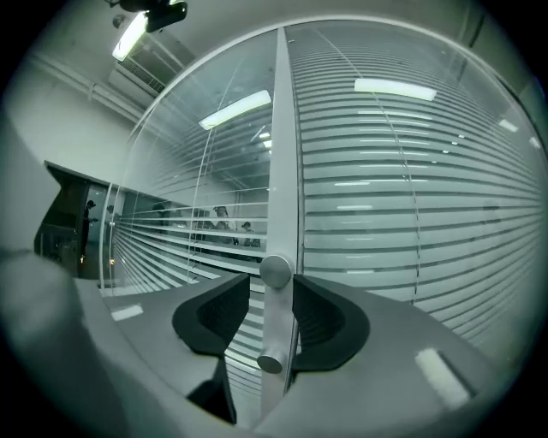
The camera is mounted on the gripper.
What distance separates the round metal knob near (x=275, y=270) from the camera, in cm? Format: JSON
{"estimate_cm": 11}

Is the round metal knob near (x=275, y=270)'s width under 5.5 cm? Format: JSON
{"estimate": true}

